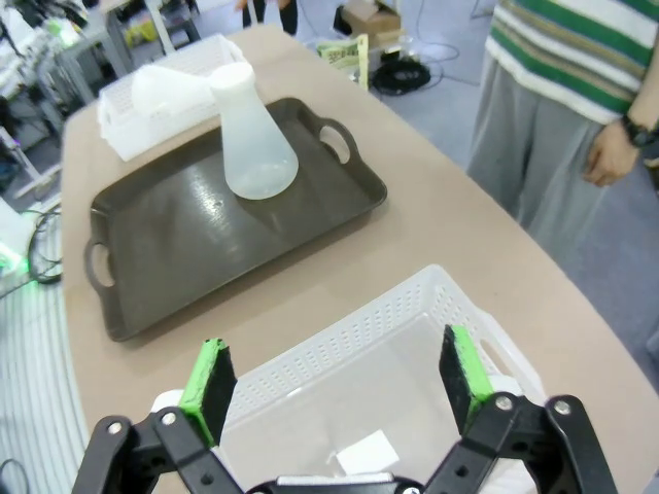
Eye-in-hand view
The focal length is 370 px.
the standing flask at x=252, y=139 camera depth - 427 mm
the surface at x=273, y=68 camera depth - 690 mm
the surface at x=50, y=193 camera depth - 1968 mm
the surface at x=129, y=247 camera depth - 485 mm
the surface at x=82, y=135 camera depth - 683 mm
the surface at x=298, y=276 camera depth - 433 mm
